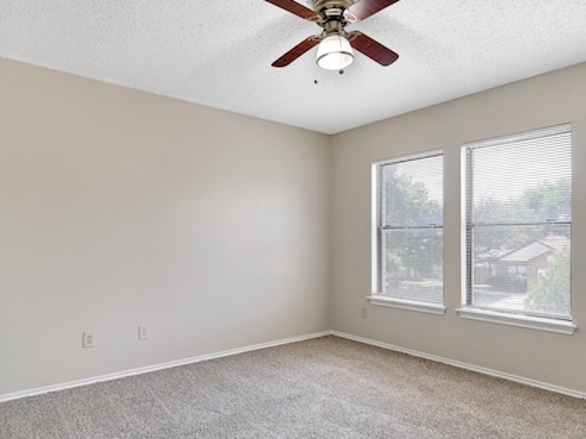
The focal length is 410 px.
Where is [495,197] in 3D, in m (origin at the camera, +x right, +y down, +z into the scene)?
(1.85, -0.19, 3.66)

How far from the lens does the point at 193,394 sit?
3.20 meters

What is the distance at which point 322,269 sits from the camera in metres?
5.19

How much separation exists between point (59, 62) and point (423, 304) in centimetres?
381

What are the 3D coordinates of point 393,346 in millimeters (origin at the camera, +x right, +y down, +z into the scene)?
(1107, 1385, 4390)

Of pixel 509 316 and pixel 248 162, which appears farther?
pixel 248 162

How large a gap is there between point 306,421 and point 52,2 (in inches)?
117

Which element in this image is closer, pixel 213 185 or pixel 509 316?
pixel 509 316

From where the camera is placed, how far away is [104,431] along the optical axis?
2623 millimetres

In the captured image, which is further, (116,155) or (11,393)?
(116,155)

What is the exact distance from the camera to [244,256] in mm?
4509

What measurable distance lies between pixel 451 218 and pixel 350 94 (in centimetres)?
153

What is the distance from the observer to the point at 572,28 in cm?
261

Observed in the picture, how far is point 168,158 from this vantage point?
4038 mm

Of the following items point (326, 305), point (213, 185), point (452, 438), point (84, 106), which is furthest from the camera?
point (326, 305)

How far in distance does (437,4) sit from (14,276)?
3.48m

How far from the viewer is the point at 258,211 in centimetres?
466

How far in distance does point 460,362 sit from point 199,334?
2.54 metres

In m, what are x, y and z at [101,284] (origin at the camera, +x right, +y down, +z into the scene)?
(-1.62, 0.56, 3.61)

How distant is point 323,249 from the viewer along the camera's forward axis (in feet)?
17.1

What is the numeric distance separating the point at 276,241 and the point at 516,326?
8.59ft

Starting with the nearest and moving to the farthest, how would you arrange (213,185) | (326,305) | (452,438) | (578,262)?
1. (452,438)
2. (578,262)
3. (213,185)
4. (326,305)

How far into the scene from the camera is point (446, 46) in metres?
2.91
